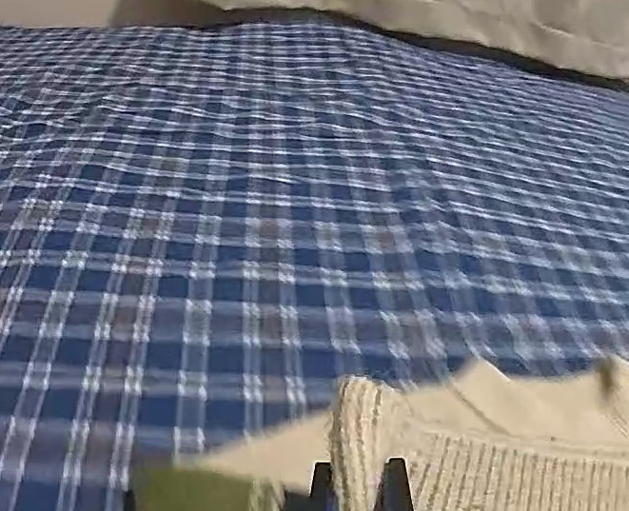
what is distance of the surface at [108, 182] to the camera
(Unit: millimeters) Around 464 millimeters.
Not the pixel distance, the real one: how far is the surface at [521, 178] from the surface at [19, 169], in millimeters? Around 493 millimeters.
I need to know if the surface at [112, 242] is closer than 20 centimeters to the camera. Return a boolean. False
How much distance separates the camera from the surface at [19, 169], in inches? Around 18.3 inches.
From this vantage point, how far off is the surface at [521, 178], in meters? Around 0.590 meters.
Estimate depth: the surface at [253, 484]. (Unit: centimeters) Around 22.9 centimeters.
